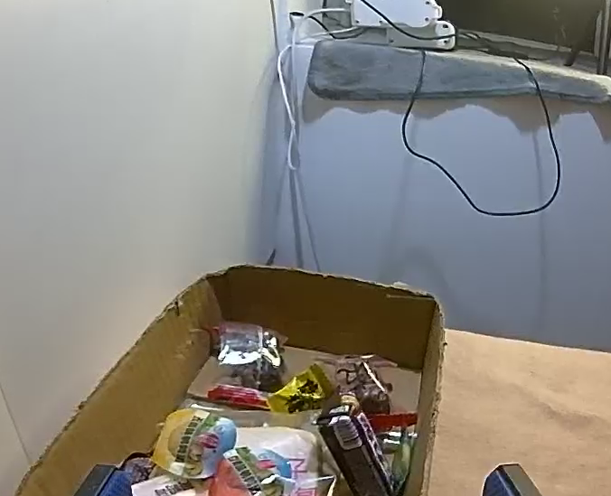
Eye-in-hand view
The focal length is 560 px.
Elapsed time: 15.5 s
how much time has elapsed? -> 15.5 s
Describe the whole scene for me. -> An open cardboard box holding assorted packaged items sits in a corner beside a plain white wall, with a flat tan surface to its right. Behind it is a ledge with a fuzzy grey cover, with white devices on top and cables hanging down. Two dark blue gripper tips show at the bottom edge.
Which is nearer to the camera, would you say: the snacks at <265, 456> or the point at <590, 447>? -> snacks
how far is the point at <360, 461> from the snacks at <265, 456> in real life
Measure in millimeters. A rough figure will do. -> 50
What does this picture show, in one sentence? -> A gripper's view of an open cardboard box of small packaged goods next to a white wall, with a cable-strewn ledge behind.
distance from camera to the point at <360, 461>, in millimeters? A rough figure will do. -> 265
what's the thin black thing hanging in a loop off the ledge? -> a cable
